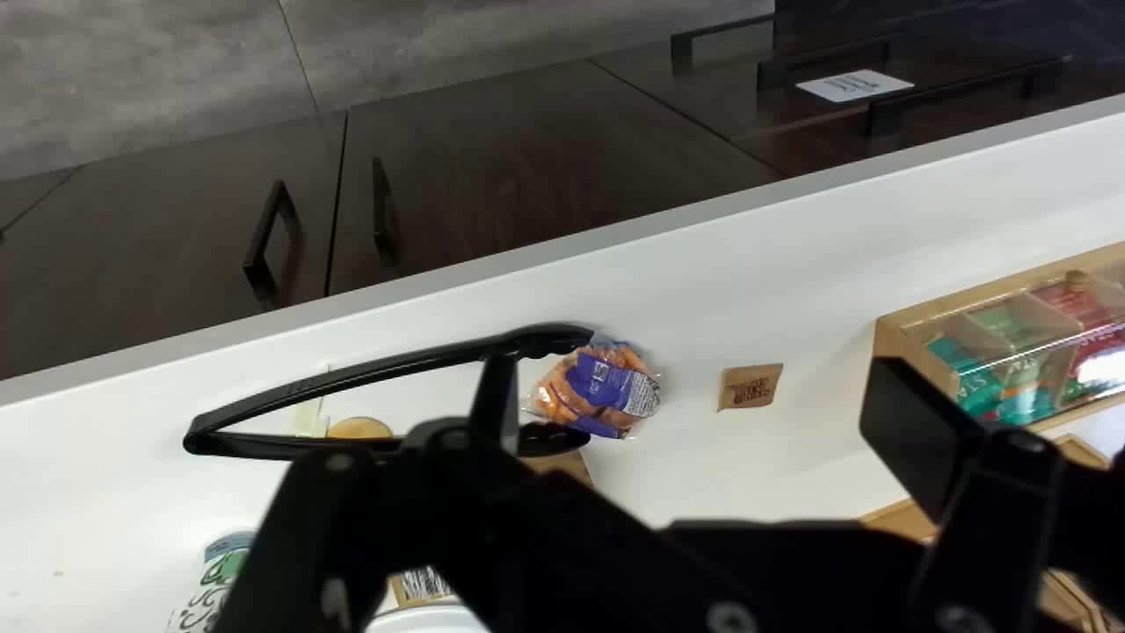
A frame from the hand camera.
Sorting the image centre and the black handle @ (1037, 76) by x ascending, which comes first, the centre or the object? the centre
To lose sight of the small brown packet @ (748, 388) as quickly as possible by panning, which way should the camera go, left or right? left
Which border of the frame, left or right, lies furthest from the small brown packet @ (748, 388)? left
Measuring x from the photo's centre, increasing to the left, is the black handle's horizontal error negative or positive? negative
